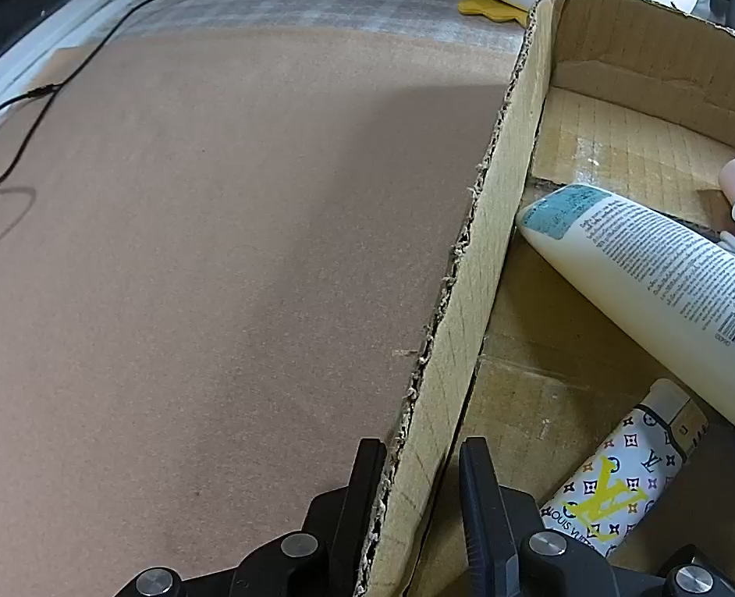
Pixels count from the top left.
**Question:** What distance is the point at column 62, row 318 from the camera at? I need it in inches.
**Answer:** 7 in.

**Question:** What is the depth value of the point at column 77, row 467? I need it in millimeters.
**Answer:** 139 mm.

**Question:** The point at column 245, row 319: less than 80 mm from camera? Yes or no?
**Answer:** No.

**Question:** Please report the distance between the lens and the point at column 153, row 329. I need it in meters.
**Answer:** 0.17 m.

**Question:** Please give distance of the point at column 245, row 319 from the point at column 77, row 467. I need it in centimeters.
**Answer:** 8 cm.

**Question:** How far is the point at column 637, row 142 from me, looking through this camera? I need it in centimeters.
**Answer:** 19 cm.

